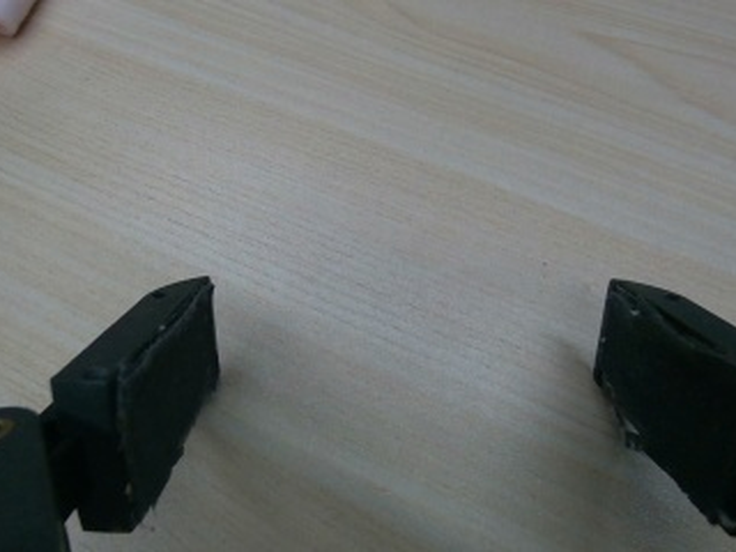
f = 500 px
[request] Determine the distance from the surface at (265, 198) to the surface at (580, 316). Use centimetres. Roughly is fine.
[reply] ~8 centimetres
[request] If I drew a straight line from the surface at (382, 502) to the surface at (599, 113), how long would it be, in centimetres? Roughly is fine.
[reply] ~12 centimetres
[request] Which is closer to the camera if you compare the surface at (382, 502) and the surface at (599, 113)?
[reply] the surface at (382, 502)
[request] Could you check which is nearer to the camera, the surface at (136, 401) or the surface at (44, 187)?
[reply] the surface at (136, 401)
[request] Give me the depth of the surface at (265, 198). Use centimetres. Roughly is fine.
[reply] ~13 centimetres
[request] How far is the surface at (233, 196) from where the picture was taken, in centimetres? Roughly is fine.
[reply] ~13 centimetres
